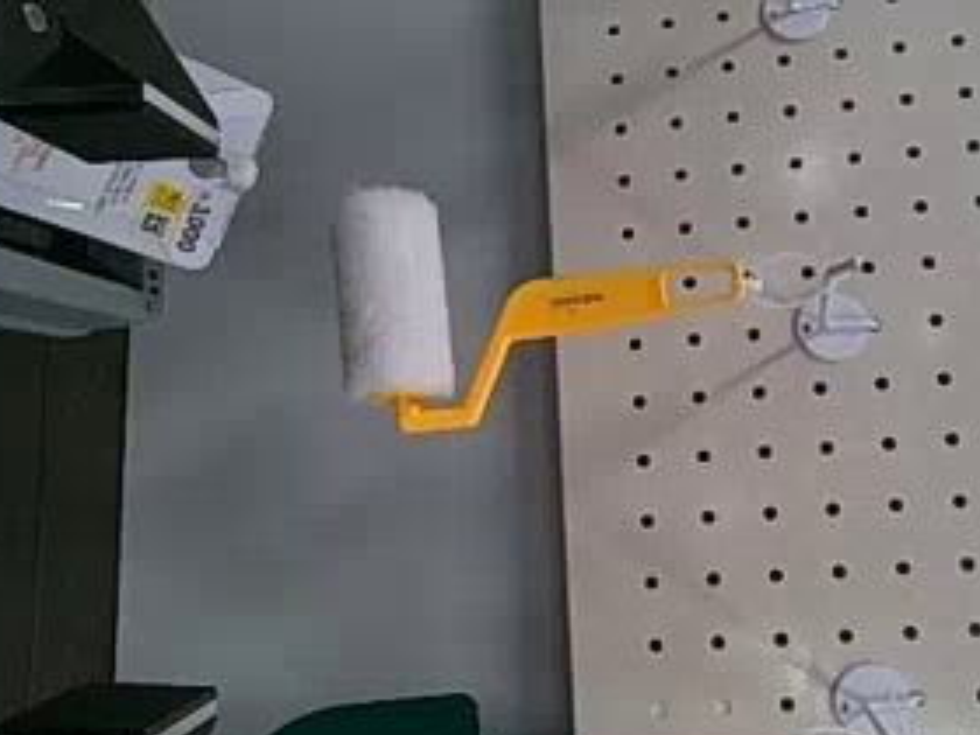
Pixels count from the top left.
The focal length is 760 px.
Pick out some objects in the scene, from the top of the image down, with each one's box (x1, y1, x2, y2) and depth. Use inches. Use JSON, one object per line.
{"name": "yellow paint roller", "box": [336, 189, 749, 434], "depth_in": 10.9}
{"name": "white hook", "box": [794, 259, 882, 360], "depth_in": 14.3}

